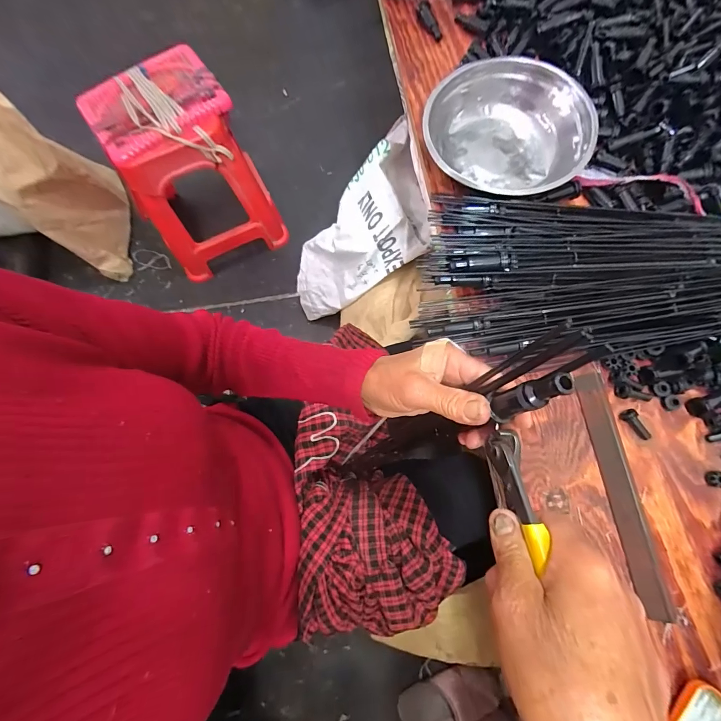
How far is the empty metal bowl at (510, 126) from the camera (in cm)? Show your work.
Endpoints: (422, 126), (598, 126)
True span ≈ 24.3 cm
Span in pixels = 598 - 422 = 176 px
Focal length ≈ 350 px
Distance = focal length · true span / span in pixels = 350 · 24.3 / 176 = 48.3 cm
